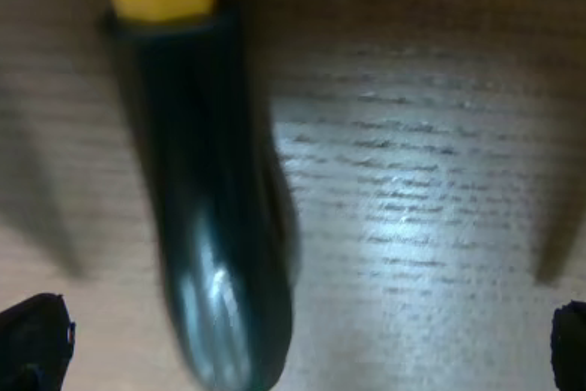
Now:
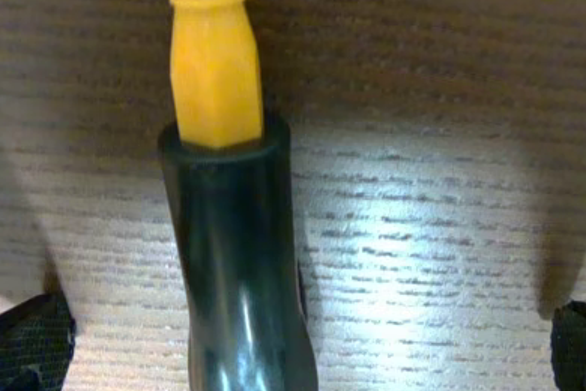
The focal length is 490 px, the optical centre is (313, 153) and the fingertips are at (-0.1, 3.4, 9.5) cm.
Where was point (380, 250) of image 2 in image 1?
[358, 158]
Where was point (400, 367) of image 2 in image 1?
[385, 288]
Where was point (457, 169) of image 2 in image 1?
[438, 68]
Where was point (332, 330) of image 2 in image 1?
[312, 246]
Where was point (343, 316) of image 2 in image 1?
[322, 231]
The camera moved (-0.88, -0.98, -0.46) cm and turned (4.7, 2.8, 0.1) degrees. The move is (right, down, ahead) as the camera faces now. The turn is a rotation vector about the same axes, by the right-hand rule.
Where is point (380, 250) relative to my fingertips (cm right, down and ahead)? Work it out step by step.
Same point in image 1: (358, 158)
Lens distortion: small
Corrected for the turn = (358, 158) rotated by (-4.7, -2.8, -0.1) degrees = (334, 198)
Shift in y = 198 - 250 = -52 px
Pixels from centre = 198 - 153 = 45 px
Depth = (focal length × move down - pixels from centre × move ahead) / shift = (490 × (-0.98) - 45 × (-0.46)) / (-52) = (-480.2 - (-20.7)) / (-52) = -459.5 / (-52) = 8.8 cm
Right of the camera = (x - centre x) × depth / focal length = (380 - 313) × 8.8 / 490 = 1.2 cm
Down from the camera = (y - centre y) × depth / focal length = (250 - 153) × 8.8 / 490 = 1.7 cm
Offset = (right, down, depth) - fingertips = (1.2, 1.7, 8.8) - (-0.1, 3.4, 9.5) = (1.3, -1.7, -0.7) cm
Would closing now pinch that exact spot? maybe
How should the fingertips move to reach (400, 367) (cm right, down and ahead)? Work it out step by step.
Same point in image 1: (385, 288)
Lens distortion: small
Corrected for the turn = (385, 288) rotated by (-4.7, -2.8, -0.1) degrees = (363, 331)
Shift in x = 363 - 400 = -37 px
Pixels from centre = 363 - 313 = 50 px
Depth = (focal length × move right - pixels from centre × move ahead) / shift = (490 × (-0.88) - 50 × (-0.46)) / (-37) = (-431.2 - (-23)) / (-37) = -408.2 / (-37) = 11.0 cm
Right of the camera = (x - centre x) × depth / focal length = (400 - 313) × 11.0 / 490 = 2.0 cm
Down from the camera = (y - centre y) × depth / focal length = (367 - 153) × 11.0 / 490 = 4.8 cm
Offset = (right, down, depth) - fingertips = (2.0, 4.8, 11.0) - (-0.1, 3.4, 9.5) = (2.1, 1.4, 1.5) cm
Would closing now pinch that exact spot? no
